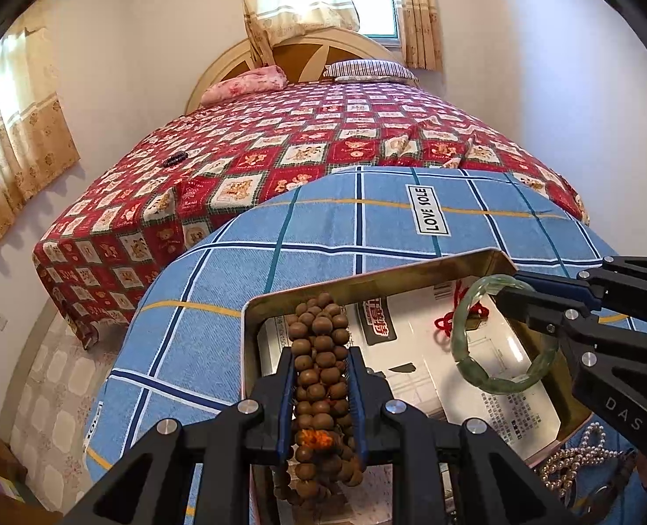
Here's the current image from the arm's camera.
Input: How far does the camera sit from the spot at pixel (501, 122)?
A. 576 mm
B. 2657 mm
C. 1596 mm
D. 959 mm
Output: C
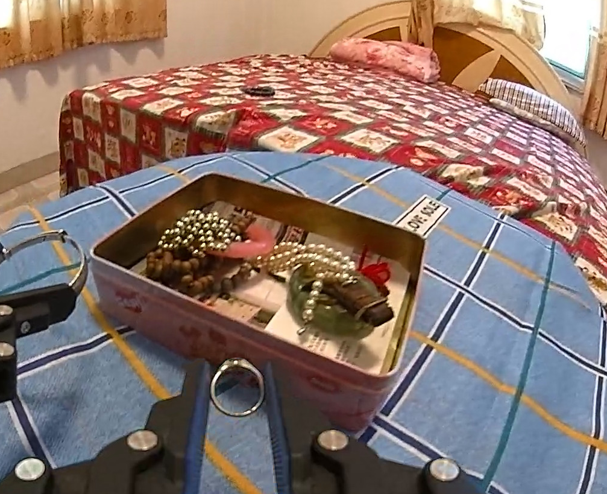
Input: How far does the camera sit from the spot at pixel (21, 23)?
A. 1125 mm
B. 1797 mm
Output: A
